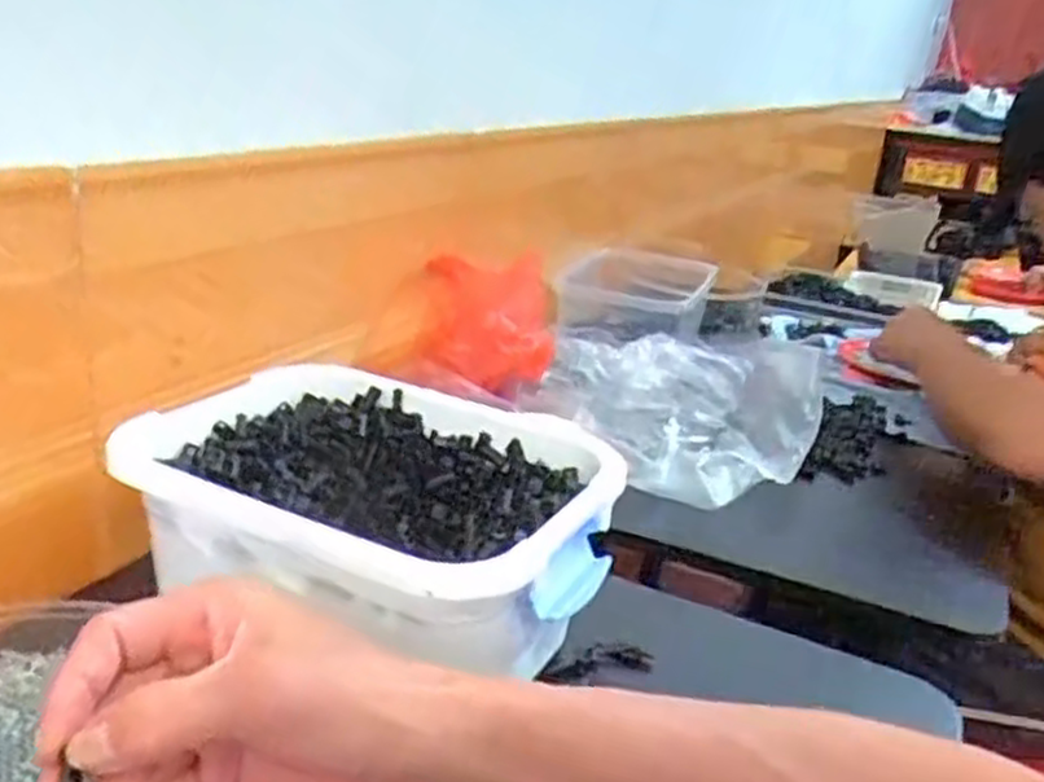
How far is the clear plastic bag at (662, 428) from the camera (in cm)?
82.1
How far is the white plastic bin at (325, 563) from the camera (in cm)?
52.7
